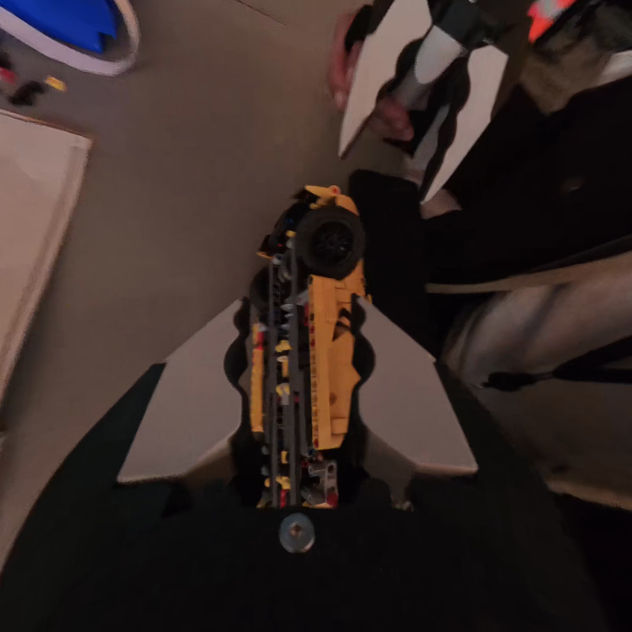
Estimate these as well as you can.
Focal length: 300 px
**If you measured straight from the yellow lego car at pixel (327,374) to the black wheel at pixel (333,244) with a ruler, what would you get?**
7.6 cm

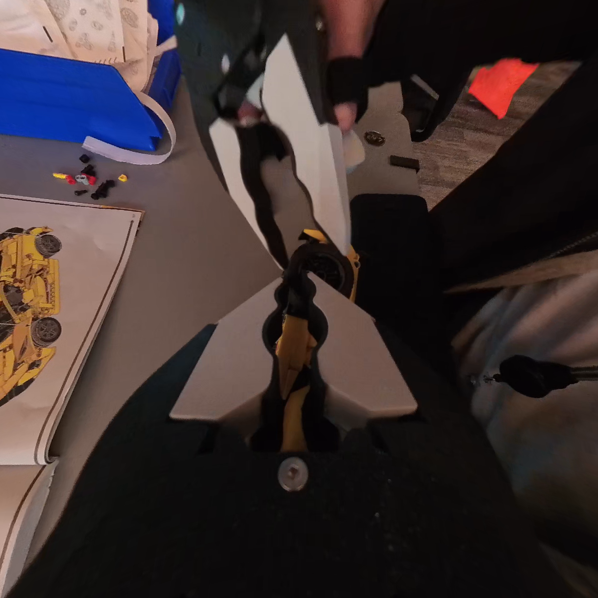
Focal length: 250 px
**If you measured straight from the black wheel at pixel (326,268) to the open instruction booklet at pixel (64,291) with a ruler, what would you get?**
27.4 cm

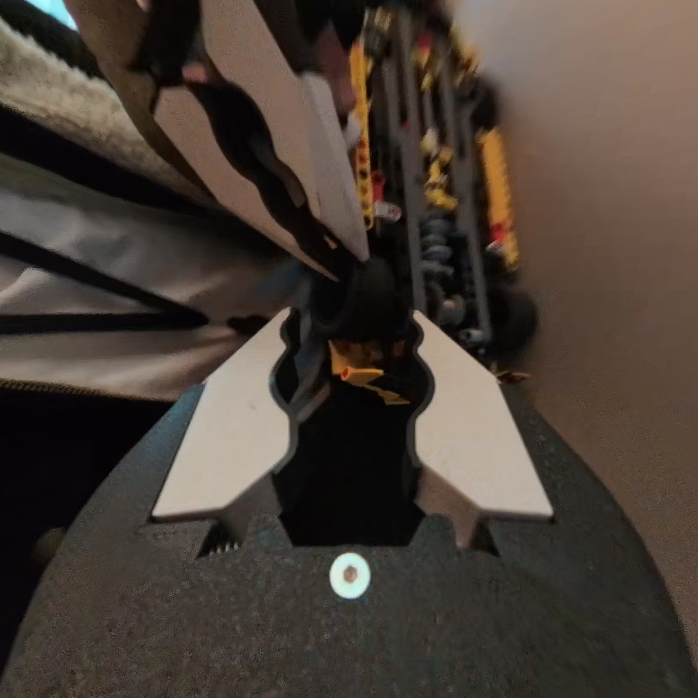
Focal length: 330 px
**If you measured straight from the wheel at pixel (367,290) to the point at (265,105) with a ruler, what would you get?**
7.4 cm

